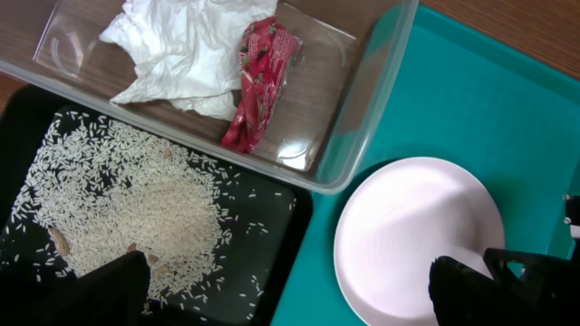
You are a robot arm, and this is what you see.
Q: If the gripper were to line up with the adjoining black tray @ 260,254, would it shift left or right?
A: Left.
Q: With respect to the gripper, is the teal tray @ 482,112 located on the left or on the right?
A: Right.
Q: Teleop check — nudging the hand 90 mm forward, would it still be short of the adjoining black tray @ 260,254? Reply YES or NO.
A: YES.
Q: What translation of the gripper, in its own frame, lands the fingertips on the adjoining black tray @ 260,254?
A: Left 31 mm; down 142 mm; forward 157 mm.
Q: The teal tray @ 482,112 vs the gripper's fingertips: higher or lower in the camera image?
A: Higher.
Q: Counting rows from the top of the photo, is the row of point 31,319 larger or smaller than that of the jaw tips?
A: Larger.
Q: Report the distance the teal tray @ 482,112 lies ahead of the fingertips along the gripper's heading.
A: ~253 mm.
